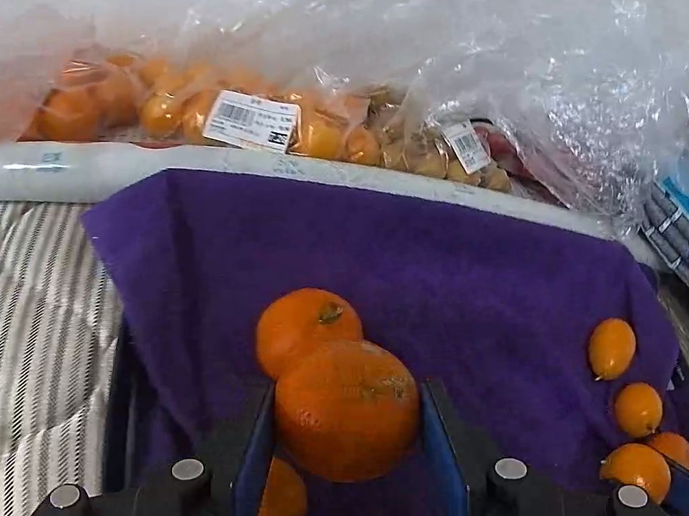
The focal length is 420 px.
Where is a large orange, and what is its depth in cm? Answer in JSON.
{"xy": [348, 401], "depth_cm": 10.0}
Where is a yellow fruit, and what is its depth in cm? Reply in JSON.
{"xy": [611, 349], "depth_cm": 21.3}
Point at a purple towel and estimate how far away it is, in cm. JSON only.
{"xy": [485, 302], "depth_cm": 23.1}
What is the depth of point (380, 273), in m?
0.222
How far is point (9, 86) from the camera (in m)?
0.163
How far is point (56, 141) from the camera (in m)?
0.182
